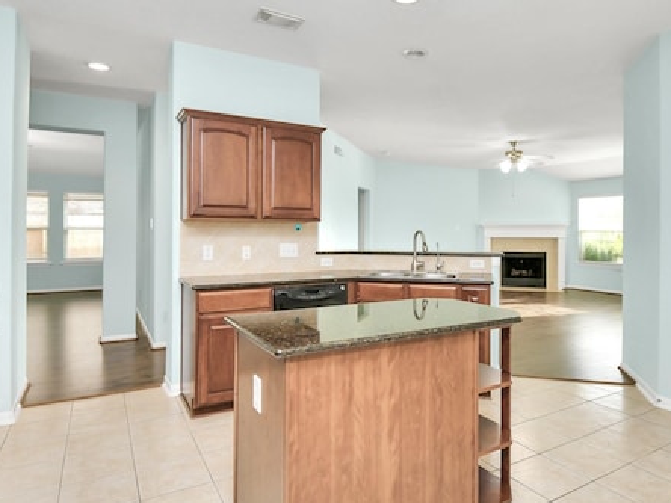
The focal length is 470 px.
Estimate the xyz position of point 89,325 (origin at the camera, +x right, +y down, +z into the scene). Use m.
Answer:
(-3.22, 0.96, 6.58)

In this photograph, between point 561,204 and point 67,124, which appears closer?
point 67,124

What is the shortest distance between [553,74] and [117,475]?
4.45 m

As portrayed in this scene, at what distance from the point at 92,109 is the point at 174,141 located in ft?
6.76

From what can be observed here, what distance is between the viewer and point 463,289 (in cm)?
355

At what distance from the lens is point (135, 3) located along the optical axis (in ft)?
9.81

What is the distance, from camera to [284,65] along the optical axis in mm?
4009

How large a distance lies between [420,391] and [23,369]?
338cm

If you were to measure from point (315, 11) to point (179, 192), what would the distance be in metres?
1.69

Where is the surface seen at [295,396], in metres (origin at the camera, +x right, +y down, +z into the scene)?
(-0.12, 0.46, 1.52)

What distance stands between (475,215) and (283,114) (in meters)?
6.66

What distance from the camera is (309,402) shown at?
60.7 inches

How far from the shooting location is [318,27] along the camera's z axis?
326 cm

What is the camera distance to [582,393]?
359cm

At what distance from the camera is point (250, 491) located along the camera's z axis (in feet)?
6.09

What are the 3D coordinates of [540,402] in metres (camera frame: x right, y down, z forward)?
(1.54, 1.13, 3.43)

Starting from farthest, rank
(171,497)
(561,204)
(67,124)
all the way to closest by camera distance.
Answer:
(561,204)
(67,124)
(171,497)

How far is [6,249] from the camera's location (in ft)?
10.5

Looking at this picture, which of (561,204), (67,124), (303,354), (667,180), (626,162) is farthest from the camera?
(561,204)

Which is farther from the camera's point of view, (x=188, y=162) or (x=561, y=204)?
(x=561, y=204)

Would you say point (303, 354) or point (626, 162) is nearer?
point (303, 354)

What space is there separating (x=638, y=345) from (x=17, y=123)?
495cm

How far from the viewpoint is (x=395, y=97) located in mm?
4959
